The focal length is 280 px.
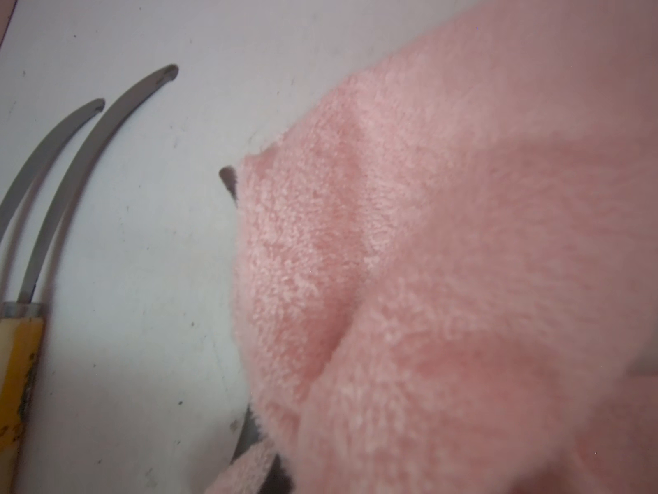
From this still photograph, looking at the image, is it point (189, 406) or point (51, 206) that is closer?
point (189, 406)

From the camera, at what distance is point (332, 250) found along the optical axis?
0.276ft

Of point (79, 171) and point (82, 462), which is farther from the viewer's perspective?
point (79, 171)

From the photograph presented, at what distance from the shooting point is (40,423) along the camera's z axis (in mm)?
171

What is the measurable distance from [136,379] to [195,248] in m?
0.072

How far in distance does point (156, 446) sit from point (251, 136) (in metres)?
0.150

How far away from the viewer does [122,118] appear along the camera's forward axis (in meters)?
0.183

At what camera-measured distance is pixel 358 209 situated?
8.7 centimetres

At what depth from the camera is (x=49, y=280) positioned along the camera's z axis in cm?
18.8

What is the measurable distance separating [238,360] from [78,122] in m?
0.204

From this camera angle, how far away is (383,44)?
121 mm

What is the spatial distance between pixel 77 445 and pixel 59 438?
1.7 centimetres

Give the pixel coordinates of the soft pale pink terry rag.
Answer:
(467, 256)

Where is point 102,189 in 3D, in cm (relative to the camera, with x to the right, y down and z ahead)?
(-14.6, -3.5, 18.2)

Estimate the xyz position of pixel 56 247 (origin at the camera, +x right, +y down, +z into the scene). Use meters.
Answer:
(-0.183, 0.000, 0.190)

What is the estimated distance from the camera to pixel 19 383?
0.166m

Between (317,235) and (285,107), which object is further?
(285,107)

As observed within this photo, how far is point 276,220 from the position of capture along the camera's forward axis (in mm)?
91
